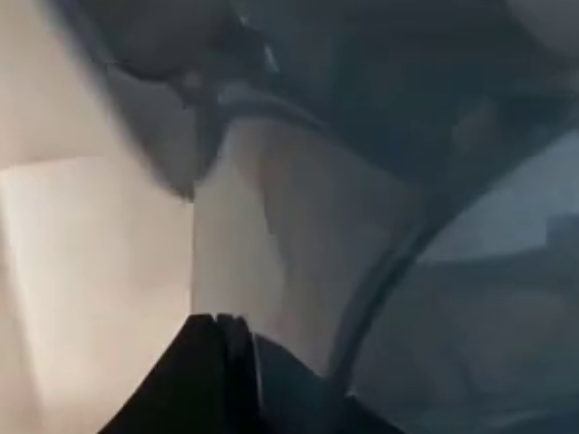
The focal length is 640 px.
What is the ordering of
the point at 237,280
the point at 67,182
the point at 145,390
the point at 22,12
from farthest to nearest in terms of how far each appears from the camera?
the point at 237,280 → the point at 67,182 → the point at 22,12 → the point at 145,390

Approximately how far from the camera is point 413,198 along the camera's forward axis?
11.12 inches

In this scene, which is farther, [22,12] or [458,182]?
[458,182]

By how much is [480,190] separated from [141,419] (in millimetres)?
244

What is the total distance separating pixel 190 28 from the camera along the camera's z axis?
224 millimetres

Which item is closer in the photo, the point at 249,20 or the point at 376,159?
the point at 249,20

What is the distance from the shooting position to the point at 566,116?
0.965 ft

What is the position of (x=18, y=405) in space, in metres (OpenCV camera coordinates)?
(-0.118, 0.083, 0.259)

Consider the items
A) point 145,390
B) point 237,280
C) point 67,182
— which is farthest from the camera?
point 237,280

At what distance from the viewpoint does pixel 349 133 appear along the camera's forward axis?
26.6 centimetres

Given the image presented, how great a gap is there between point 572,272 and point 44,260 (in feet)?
0.758

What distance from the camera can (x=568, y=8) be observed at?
11.16 inches

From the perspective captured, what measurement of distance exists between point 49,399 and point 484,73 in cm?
23.0

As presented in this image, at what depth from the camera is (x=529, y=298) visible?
1.004ft

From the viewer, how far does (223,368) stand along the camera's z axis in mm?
84

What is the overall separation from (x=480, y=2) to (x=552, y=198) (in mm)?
91

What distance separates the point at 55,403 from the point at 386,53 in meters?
0.203

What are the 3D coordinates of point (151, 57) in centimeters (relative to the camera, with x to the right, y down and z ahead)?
(-4.9, -5.7, 22.2)

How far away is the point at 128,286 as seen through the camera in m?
0.258

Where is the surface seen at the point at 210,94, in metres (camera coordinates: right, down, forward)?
(-0.031, -0.046, 0.238)

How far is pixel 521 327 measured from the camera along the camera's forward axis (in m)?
0.308

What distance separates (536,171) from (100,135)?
0.186 metres

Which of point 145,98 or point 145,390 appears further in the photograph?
point 145,98
